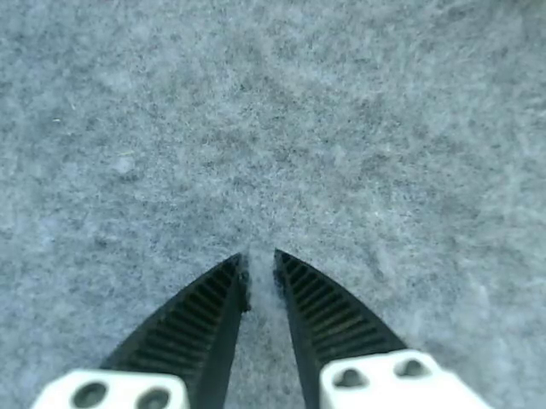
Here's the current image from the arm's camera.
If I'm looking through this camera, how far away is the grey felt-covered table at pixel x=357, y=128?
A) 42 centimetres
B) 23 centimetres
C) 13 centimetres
C

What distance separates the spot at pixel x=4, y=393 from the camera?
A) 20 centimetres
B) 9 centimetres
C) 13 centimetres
C

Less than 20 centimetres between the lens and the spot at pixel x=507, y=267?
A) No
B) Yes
B

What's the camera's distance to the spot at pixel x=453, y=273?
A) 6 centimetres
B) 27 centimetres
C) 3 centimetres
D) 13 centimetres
D

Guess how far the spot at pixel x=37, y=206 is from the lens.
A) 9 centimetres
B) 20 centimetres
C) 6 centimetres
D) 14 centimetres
D

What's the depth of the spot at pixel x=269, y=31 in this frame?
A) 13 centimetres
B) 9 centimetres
A

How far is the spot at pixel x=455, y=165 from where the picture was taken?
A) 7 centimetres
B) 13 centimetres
B

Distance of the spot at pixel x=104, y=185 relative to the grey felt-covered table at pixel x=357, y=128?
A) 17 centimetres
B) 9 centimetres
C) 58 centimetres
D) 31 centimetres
B

